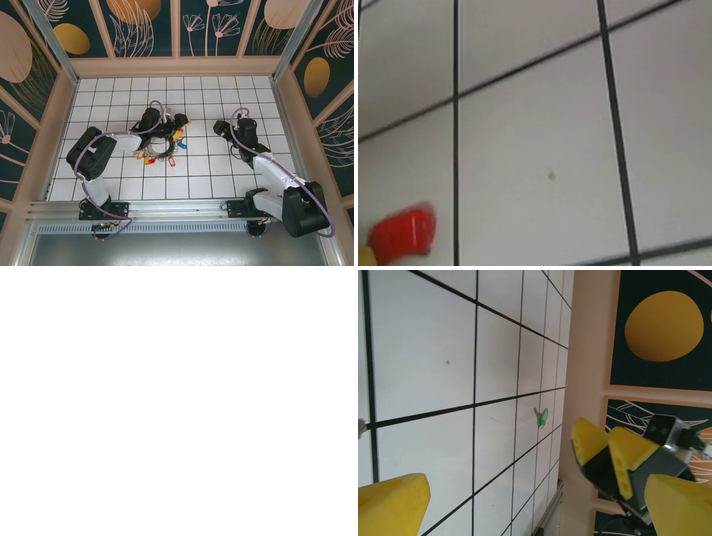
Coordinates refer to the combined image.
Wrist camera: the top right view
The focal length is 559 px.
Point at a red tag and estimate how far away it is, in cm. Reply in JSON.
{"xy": [405, 232], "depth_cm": 28.2}
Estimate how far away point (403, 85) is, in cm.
33.6
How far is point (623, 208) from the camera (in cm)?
22.5
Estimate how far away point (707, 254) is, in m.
0.20
